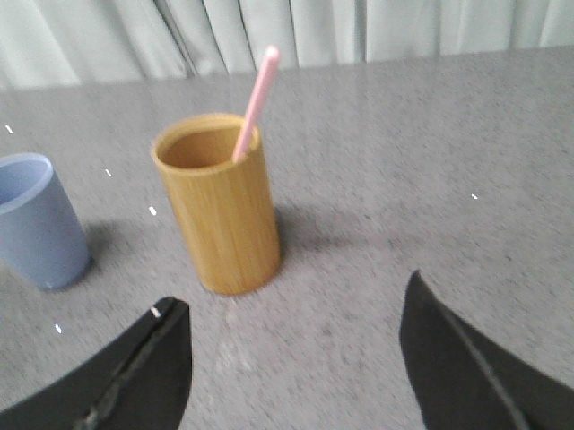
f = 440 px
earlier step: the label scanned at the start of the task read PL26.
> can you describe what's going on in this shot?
a brownish-orange cup-like container with a pink stick leaning in it stands on a speckled grey surface, with a blue cup partly cut off at the left. two dark gripper fingers reach in from the bottom edge, and there's a pale panelled backdrop behind the surface.
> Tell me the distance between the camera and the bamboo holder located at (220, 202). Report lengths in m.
0.317 m
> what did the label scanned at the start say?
the label read PL26.
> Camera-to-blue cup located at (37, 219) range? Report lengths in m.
0.361 m
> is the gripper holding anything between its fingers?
no, it's empty
